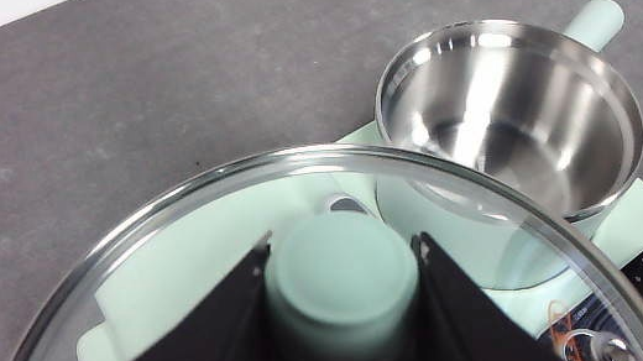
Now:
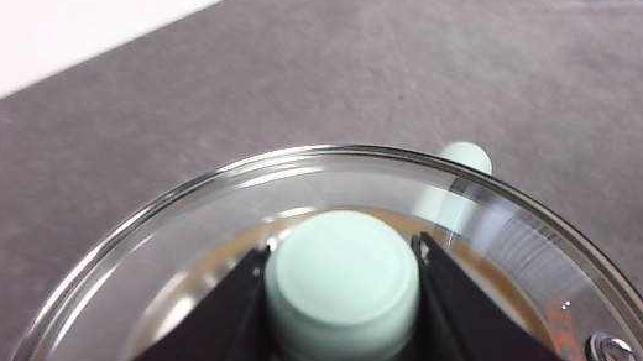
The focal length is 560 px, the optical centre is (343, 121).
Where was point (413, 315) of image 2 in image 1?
moved
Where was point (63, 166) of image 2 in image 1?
out of view
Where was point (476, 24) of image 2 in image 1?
out of view
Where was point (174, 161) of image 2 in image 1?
out of view
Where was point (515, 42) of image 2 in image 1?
out of view
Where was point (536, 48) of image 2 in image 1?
out of view
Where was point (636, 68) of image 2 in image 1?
out of view
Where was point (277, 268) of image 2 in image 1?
moved
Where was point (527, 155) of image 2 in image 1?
out of view
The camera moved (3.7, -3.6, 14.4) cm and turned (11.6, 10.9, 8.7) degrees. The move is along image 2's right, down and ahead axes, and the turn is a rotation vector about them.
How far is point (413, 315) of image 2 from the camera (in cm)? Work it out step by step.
In image 1: it moved, so can't triangulate
Estimated depth ~ 10.3 cm
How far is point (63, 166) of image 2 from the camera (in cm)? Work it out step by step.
In image 1: out of view, so can't triangulate
Estimated depth ~ 46.9 cm
